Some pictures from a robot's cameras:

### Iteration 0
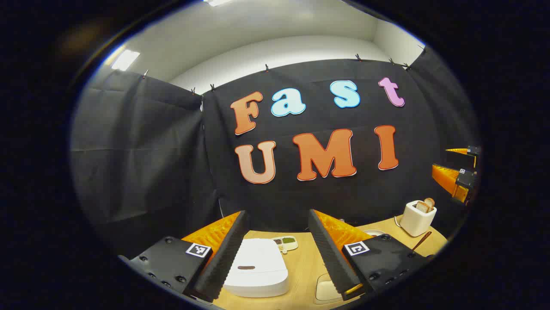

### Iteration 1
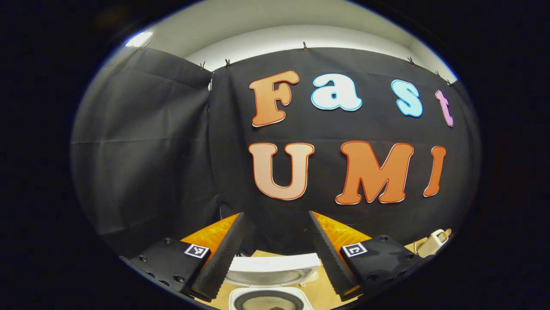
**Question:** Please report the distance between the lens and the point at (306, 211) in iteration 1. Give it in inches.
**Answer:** 24.4

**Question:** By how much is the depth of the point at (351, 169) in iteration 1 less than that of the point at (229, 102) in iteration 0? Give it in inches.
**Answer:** 23.0

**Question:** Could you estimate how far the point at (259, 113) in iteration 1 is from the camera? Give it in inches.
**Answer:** 28.9

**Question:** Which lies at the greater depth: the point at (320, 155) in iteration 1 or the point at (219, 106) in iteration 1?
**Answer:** point at (219, 106) in iteration 1

